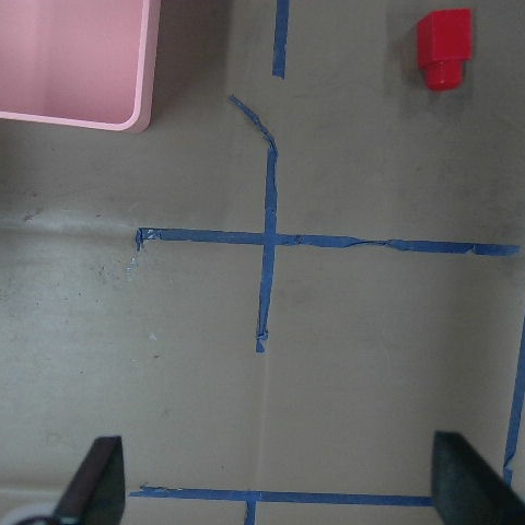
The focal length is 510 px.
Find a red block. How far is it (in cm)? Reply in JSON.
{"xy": [445, 37], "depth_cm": 38.9}
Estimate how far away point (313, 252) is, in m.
0.443
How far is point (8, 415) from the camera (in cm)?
45.8
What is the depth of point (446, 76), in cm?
39.8
